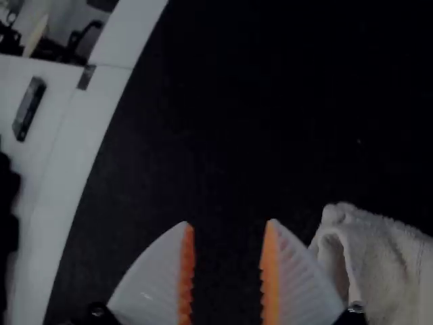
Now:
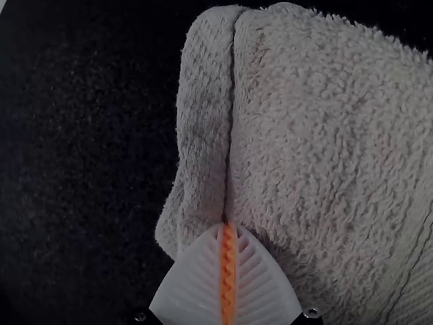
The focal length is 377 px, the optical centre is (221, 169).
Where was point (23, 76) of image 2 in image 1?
[152, 183]
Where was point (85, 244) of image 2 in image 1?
[212, 295]
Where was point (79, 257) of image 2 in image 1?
[206, 303]
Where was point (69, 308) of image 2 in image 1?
out of view
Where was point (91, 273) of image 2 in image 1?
[215, 312]
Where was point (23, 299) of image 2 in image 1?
out of view
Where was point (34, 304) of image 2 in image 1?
out of view
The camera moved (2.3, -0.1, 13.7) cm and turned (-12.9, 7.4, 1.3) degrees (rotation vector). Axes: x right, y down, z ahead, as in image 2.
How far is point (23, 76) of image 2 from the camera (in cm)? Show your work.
Same point in image 1: (152, 183)
Lens distortion: too large to triangulate
Depth ≈ 22.2 cm
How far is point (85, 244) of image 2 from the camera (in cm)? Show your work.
Same point in image 1: (212, 295)
Lens distortion: too large to triangulate
Depth ≈ 17.1 cm
